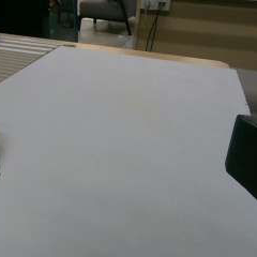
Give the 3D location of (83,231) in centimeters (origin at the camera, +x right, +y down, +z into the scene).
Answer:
(-2.8, 6.5, 14.5)

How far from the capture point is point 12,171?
0.583 feet

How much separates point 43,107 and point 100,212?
15.4cm

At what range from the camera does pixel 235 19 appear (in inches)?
52.24

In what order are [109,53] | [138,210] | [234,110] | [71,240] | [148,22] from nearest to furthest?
[71,240], [138,210], [234,110], [109,53], [148,22]

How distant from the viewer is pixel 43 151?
0.201 metres

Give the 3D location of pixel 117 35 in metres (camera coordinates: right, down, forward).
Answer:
(-0.156, -1.225, 3.081)

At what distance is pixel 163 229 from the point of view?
0.152 metres

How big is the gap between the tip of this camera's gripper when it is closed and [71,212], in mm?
73

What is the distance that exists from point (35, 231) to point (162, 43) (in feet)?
4.829

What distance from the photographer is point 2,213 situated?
0.147 meters

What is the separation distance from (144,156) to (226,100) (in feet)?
0.515

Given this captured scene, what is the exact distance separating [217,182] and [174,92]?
153mm

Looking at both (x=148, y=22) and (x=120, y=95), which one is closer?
(x=120, y=95)

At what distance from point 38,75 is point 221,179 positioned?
273mm

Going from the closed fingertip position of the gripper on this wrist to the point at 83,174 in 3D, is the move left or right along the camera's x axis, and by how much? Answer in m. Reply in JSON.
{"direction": "left", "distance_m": 0.028}

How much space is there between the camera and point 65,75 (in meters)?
0.336

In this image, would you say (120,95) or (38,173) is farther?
(120,95)

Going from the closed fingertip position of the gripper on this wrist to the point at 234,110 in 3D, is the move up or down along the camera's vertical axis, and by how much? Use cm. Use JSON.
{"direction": "up", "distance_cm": 2.7}

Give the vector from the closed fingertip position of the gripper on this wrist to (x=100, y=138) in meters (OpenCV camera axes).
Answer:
(-0.019, 0.003, 0.111)

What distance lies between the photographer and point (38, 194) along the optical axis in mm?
163

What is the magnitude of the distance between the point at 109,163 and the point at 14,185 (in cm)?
7.8

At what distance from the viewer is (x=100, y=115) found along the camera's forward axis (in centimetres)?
25.8

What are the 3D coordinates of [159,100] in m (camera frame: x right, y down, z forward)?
(0.036, -0.035, 0.296)

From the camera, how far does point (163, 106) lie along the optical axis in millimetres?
283

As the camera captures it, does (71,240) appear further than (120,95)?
No

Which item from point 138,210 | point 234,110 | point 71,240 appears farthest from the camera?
point 234,110
